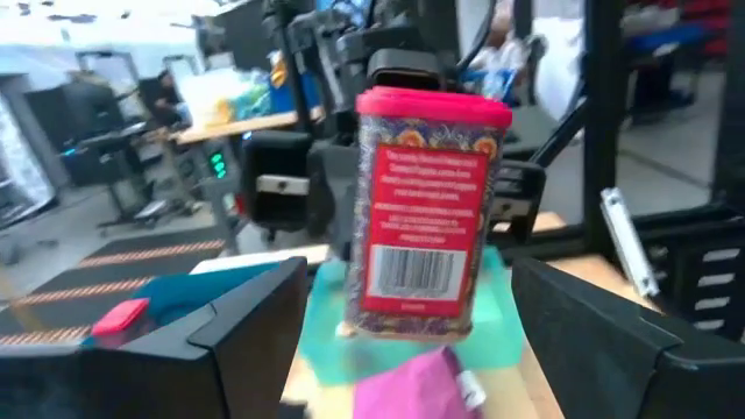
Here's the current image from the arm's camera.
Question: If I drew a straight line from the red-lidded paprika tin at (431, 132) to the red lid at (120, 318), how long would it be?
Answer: 542 millimeters

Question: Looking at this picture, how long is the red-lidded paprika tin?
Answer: 79 millimeters

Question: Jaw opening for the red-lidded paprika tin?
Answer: 41 millimeters

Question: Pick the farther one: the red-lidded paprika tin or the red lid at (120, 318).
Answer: the red lid

